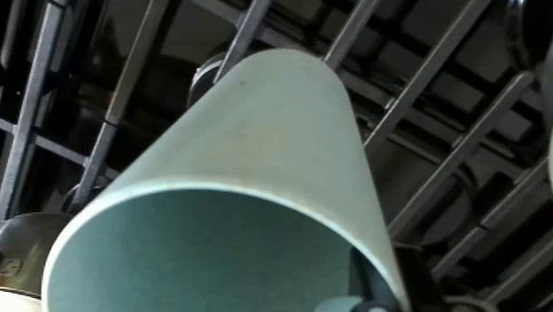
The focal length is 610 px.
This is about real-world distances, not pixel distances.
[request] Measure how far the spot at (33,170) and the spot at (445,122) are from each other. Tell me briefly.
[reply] Roughly 29.7 cm.
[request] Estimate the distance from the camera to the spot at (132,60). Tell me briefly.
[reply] I'd estimate 37.7 cm.
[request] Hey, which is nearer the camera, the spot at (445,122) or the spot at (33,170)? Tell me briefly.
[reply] The spot at (445,122) is in front.
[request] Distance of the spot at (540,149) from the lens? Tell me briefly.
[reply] Looks like 39.7 cm.
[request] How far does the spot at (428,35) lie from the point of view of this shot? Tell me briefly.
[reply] I'd estimate 37.5 cm.
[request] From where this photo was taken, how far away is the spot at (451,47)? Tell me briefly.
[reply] Depth: 35.2 cm.
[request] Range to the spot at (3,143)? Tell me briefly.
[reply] It's 45.8 cm away.
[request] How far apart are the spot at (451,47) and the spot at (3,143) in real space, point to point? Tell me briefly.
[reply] Roughly 32.4 cm in a straight line.
